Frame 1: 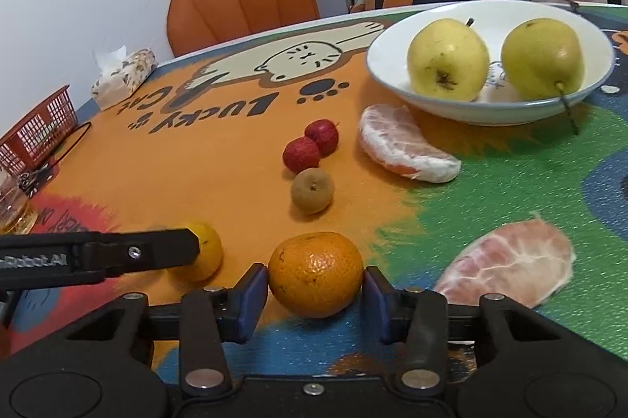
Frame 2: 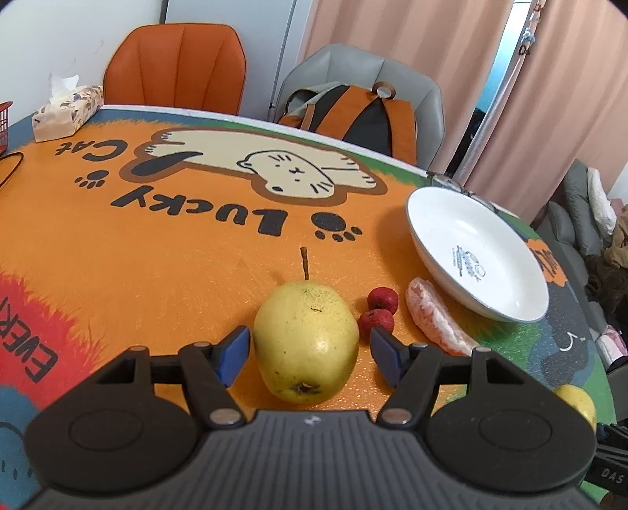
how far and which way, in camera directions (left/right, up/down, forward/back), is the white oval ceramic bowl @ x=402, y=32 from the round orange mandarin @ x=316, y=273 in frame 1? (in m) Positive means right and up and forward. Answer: [+0.083, +0.175, +0.189]
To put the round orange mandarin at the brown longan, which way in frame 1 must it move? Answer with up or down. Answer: up
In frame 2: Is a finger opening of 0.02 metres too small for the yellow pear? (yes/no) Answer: yes
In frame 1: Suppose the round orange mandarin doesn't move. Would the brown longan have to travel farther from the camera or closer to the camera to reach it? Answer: closer
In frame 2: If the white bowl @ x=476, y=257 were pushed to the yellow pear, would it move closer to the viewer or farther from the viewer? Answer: closer
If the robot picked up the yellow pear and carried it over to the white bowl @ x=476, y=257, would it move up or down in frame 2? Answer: up
